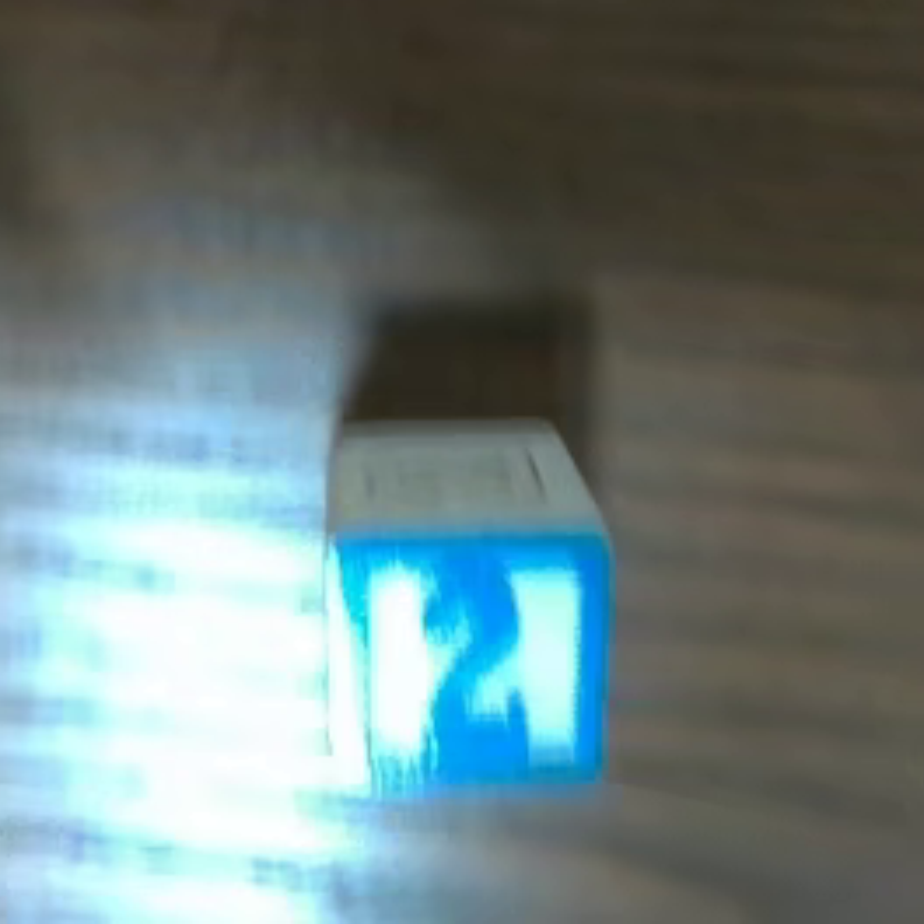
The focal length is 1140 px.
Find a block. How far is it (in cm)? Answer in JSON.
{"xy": [463, 519], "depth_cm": 12.0}
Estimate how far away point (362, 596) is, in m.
0.116
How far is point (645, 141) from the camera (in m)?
0.139
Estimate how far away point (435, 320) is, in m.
0.143
